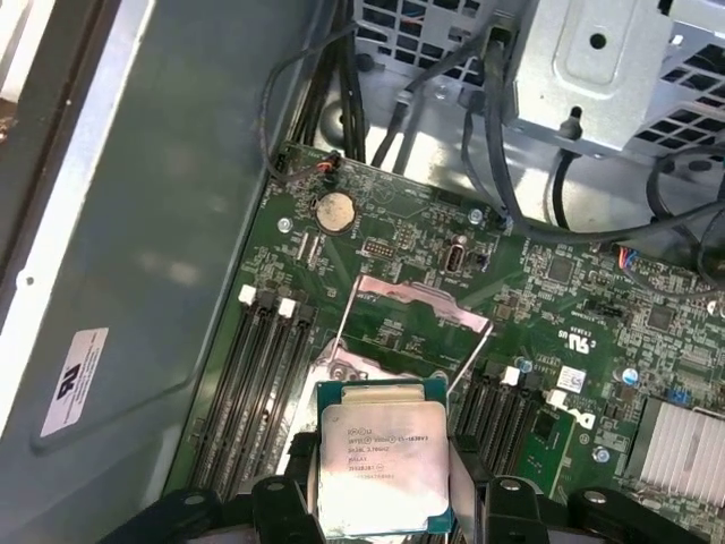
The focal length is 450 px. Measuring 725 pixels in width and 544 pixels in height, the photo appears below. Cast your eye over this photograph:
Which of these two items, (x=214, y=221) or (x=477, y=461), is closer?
(x=477, y=461)

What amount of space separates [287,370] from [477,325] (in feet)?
0.33

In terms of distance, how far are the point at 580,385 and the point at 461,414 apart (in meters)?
0.07

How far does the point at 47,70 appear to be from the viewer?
8.9 cm

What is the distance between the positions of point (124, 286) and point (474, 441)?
4.70 inches

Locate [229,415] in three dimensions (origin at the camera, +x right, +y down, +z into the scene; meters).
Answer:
(-0.067, 0.071, 0.231)

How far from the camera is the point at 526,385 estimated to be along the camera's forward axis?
21.6 cm

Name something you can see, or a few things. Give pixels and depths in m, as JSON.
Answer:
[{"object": "cpu cover", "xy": [416, 298], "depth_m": 0.237}]

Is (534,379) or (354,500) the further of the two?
(534,379)

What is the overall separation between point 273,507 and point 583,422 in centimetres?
19.5

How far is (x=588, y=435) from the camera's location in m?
0.23

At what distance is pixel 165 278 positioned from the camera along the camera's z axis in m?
0.16

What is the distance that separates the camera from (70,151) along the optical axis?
9.0cm

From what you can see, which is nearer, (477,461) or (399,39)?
(477,461)

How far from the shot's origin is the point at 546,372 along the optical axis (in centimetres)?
23.6

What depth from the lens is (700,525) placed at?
231 millimetres

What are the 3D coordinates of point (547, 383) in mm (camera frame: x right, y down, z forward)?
(99, 56, 235)

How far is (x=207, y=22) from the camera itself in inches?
4.99
